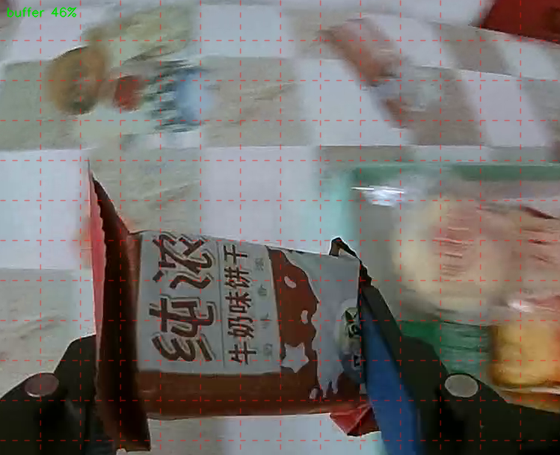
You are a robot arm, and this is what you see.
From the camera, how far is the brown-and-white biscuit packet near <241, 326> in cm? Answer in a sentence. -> The brown-and-white biscuit packet near <241, 326> has a depth from the camera of 9.3 cm.
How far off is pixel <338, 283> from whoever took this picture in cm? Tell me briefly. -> The distance between the lens and pixel <338, 283> is 11.3 cm.
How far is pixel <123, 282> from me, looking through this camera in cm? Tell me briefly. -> Measured from the camera, pixel <123, 282> is 8.9 cm away.
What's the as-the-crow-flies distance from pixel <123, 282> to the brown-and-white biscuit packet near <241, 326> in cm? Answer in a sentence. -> The segment joining pixel <123, 282> and the brown-and-white biscuit packet near <241, 326> has a length of 2.6 cm.
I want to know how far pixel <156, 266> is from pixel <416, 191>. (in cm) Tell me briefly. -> The Euclidean distance from pixel <156, 266> to pixel <416, 191> measures 14.4 cm.
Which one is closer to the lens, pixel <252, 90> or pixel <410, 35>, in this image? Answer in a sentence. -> Measured from the camera, the closer of pixel <252, 90> and pixel <410, 35> is pixel <252, 90>.
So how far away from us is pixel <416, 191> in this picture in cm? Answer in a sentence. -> Relative to the camera, pixel <416, 191> sits at a depth of 20.3 cm.
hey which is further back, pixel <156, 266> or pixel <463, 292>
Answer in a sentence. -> Between pixel <156, 266> and pixel <463, 292>, the more distant from the lens is pixel <463, 292>.
